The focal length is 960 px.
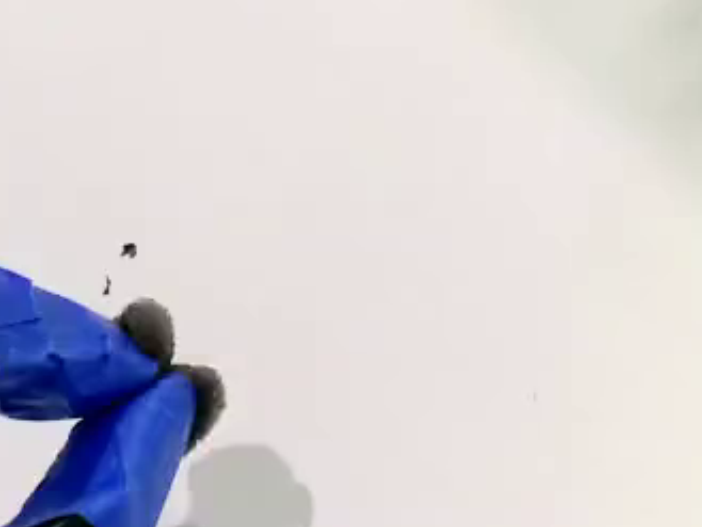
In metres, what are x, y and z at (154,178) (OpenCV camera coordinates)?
(-0.039, -0.017, 0.192)

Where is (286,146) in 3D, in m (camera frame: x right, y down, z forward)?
(-0.012, -0.022, 0.181)

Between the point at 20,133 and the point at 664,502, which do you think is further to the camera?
the point at 20,133

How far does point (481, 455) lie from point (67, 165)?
107mm

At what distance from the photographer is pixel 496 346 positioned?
0.514 feet

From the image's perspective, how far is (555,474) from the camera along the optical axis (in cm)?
14.7

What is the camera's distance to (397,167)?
0.171 metres

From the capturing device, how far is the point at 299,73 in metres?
0.184

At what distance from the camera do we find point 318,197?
0.176 meters

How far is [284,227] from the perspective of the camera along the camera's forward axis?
0.178m

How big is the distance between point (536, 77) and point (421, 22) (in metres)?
0.024

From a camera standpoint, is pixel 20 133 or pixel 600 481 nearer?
pixel 600 481

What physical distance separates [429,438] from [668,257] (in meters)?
0.046

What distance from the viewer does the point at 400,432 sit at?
6.24 inches

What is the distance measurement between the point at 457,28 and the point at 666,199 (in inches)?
1.89

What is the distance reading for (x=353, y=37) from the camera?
18.2 cm

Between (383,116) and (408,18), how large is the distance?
0.062ft

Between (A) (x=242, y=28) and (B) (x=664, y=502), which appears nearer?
(B) (x=664, y=502)

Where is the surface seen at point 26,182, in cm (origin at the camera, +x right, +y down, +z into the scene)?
(-7.1, -1.8, 20.5)

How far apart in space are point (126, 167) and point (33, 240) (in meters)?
0.027

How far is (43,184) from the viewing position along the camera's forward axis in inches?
7.98
